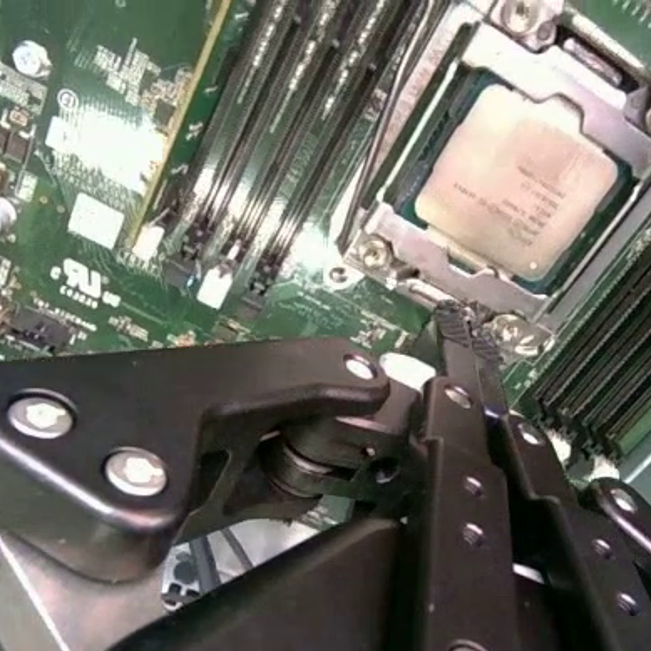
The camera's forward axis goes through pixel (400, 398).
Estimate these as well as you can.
Give the cpu's coordinates in the camera frame, in metres, with axes x right, y up, z backward.
Answer: (0.031, 0.058, -0.172)
